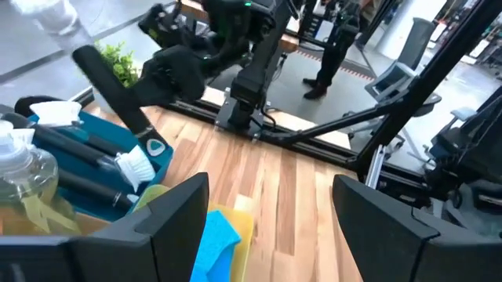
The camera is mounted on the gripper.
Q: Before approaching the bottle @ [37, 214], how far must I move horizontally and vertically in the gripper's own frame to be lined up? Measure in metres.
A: left by 0.235 metres, down by 0.104 metres
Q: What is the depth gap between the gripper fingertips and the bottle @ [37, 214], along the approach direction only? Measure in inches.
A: about 4.8 inches
